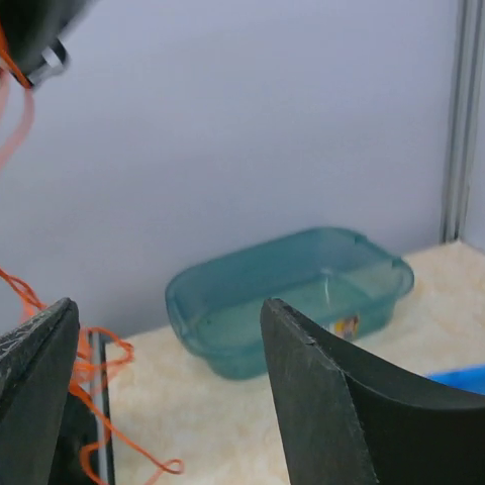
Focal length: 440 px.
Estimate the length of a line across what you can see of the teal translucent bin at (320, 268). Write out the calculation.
Physical span ~ 37.1 cm
Edge pixels: (178, 338), (399, 257)
Apparent span = sqrt((399 - 178)**2 + (338 - 257)**2) = 235 px
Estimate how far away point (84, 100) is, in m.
0.650
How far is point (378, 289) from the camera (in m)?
0.720
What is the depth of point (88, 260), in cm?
76.1
